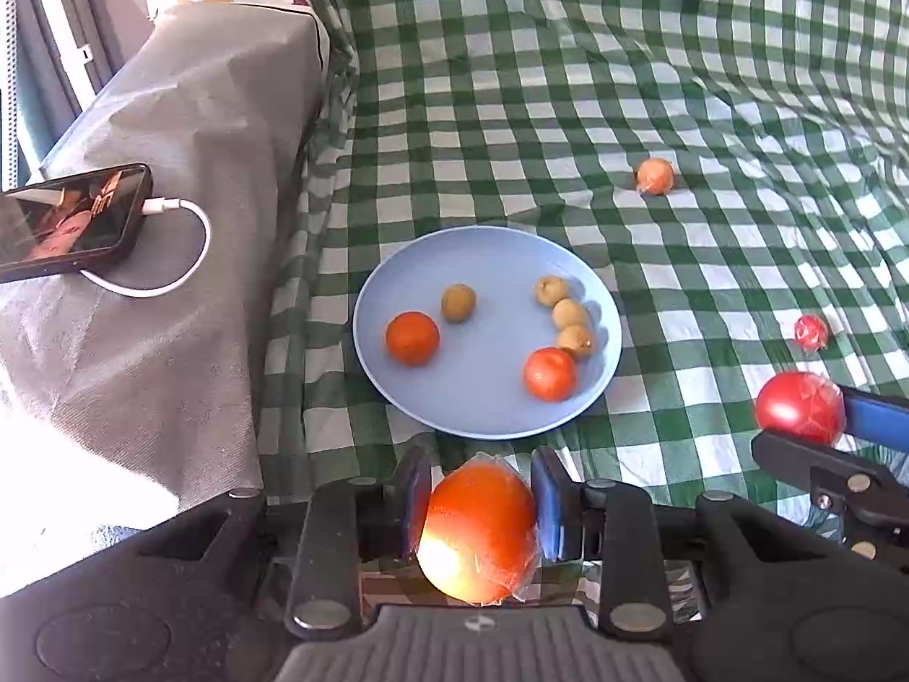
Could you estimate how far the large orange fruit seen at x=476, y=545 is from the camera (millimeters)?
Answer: 116 mm
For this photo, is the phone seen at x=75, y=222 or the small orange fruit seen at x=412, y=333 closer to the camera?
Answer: the phone
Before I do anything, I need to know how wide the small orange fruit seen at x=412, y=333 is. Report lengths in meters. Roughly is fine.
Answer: 0.04 m
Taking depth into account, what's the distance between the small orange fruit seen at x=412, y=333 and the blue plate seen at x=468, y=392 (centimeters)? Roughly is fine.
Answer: 6 cm
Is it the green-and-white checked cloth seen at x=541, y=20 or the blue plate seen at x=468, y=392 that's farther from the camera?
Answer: the green-and-white checked cloth
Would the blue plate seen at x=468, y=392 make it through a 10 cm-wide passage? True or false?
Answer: false
